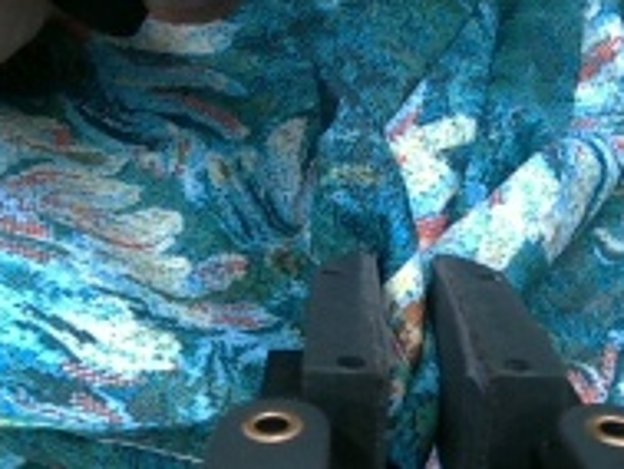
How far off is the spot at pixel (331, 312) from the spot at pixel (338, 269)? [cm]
Straight line: 1.4 cm.

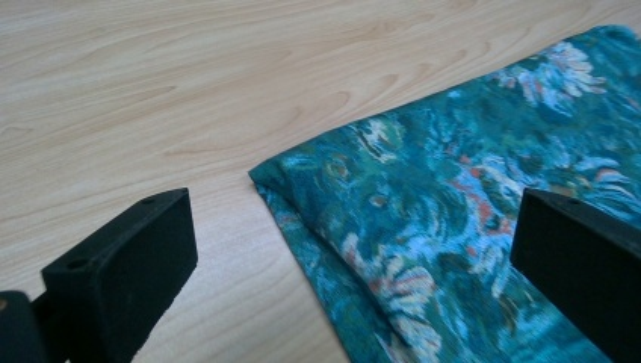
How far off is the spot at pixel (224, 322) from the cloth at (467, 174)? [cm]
Straight line: 17.3 cm.

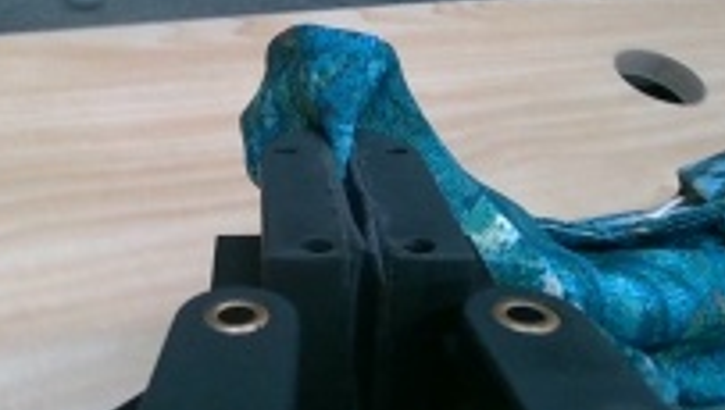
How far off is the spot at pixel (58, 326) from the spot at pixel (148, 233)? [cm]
Straight line: 5.0 cm.

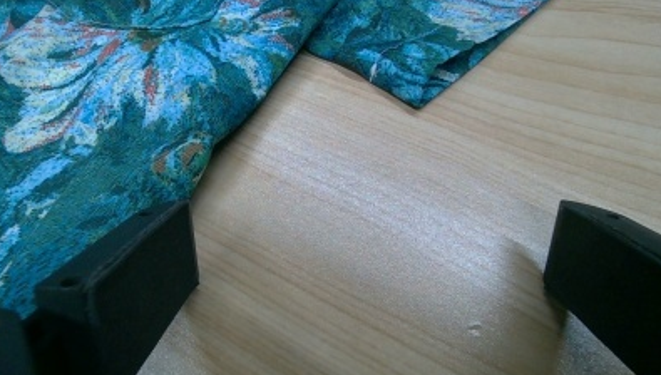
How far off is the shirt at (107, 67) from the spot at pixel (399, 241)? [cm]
Straight line: 11.5 cm.

